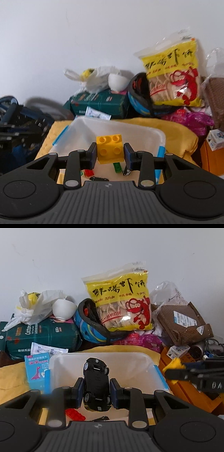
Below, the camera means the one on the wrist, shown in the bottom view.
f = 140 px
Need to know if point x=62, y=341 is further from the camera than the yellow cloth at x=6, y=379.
Yep
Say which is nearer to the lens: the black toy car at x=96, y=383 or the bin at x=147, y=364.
The black toy car
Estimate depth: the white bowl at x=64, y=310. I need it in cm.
About 49.9 cm
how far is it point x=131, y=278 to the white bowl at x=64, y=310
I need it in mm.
About 309 mm
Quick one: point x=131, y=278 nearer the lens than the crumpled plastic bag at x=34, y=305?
Nope
